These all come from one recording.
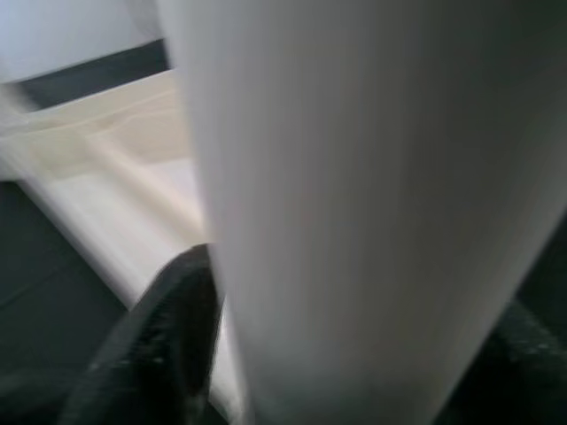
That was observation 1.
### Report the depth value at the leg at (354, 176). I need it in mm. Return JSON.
{"estimate_mm": 44}

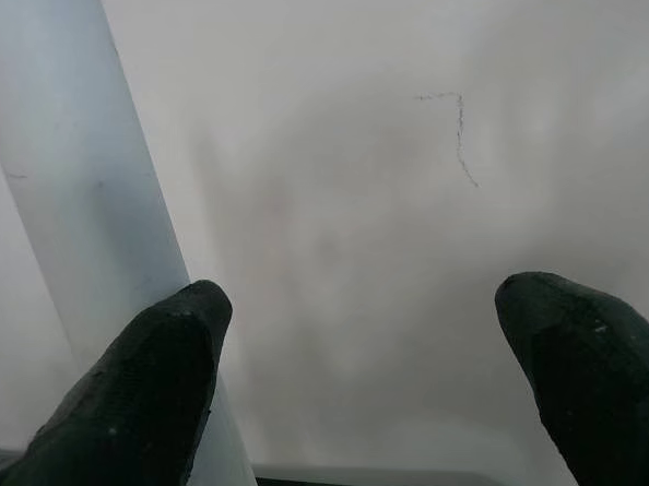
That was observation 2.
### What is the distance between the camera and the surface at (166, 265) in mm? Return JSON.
{"estimate_mm": 98}

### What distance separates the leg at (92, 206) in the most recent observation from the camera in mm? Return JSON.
{"estimate_mm": 87}

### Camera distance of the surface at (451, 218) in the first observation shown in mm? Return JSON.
{"estimate_mm": 47}

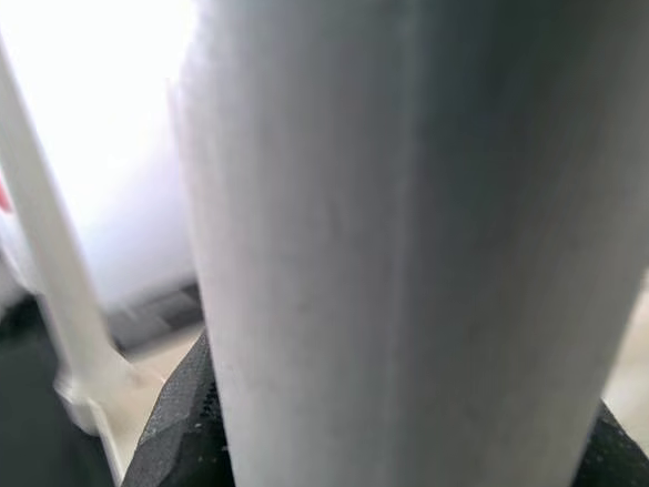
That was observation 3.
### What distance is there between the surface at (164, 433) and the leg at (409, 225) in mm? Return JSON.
{"estimate_mm": 45}

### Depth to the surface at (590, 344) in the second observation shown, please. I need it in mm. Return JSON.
{"estimate_mm": 67}

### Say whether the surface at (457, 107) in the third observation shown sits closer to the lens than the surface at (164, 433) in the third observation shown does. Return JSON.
{"estimate": true}

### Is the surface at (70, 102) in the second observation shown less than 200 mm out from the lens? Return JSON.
{"estimate": true}

